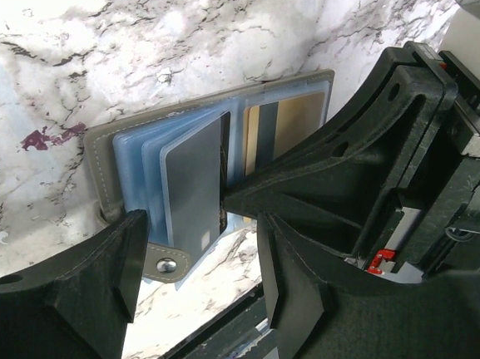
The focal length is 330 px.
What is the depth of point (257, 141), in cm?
19.0
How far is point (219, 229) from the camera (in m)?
0.206
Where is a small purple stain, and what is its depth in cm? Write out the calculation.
Position in the image: (37, 140)
Opposite edges: (23, 146), (83, 124)
Span in pixels = sqrt((83 - 23)**2 + (146 - 124)**2) = 64 px
Actual span ~ 2.5 cm
Distance = focal length * actual span / span in pixels = 330 * 2.5 / 64 = 12.9 cm
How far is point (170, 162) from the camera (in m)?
0.146
